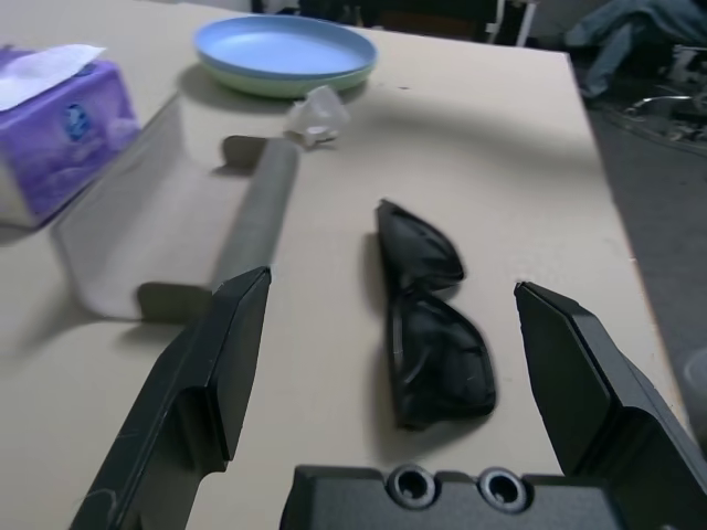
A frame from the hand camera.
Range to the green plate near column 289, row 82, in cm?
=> 41.1 cm
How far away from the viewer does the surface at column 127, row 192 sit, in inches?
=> 9.7 in
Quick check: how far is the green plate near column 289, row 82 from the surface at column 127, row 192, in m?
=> 0.222 m
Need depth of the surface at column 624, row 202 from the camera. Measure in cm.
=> 176.8 cm
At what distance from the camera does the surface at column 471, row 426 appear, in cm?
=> 19.4 cm
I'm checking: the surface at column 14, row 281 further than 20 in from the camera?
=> no
